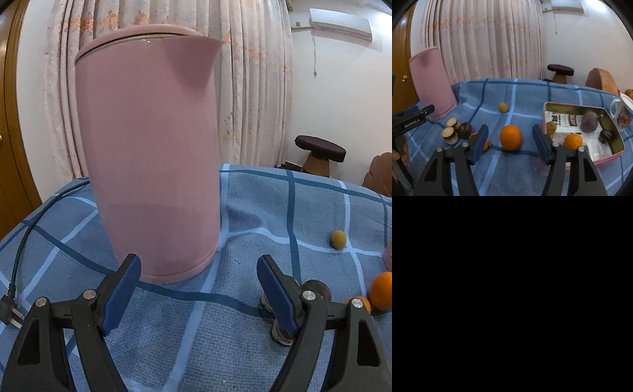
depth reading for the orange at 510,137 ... 6 inches
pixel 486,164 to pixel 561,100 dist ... 10 inches
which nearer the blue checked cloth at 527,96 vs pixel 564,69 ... the blue checked cloth at 527,96
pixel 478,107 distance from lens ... 11 inches
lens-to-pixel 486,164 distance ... 5 inches
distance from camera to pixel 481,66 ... 42 inches
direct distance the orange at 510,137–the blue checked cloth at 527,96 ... 6 inches
